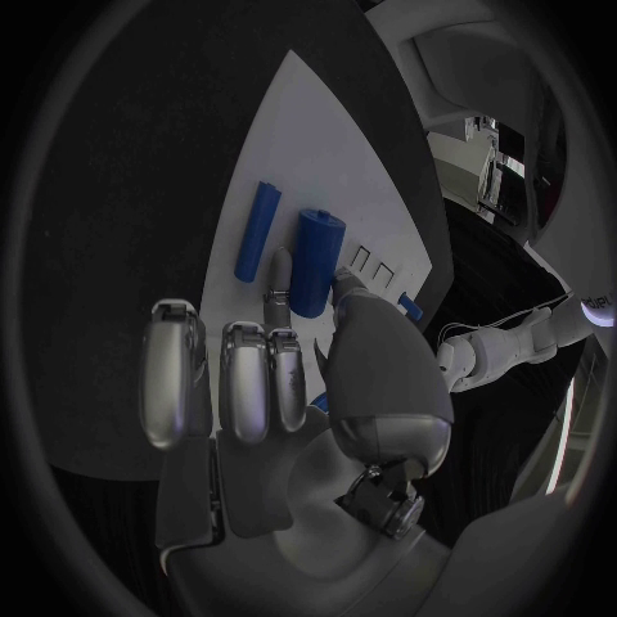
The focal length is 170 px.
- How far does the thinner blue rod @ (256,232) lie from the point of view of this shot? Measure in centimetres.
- roughly 9.9cm
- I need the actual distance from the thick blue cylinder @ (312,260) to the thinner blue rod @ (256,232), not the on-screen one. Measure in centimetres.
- roughly 3.9cm
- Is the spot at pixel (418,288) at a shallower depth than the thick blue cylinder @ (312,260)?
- no
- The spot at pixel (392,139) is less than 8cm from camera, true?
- no
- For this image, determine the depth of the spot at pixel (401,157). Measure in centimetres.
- roughly 14.3cm
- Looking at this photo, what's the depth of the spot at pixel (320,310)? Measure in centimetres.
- roughly 13.6cm
